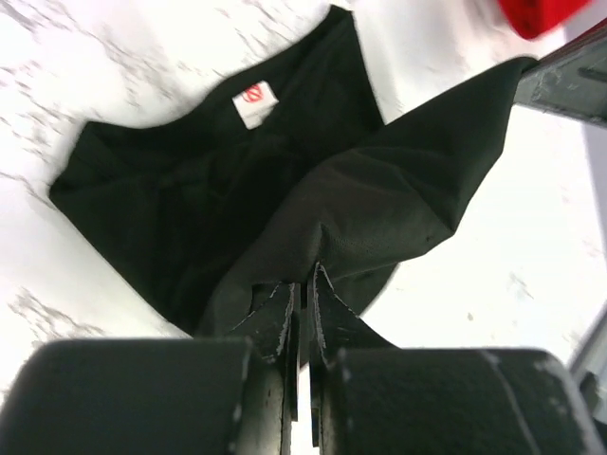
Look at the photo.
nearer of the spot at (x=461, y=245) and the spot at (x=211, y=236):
spot at (x=211, y=236)
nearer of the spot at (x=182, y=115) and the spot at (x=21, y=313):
spot at (x=21, y=313)
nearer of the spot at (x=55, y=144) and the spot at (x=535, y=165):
spot at (x=55, y=144)
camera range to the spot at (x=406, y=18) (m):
0.341
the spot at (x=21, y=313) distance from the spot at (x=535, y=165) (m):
0.545
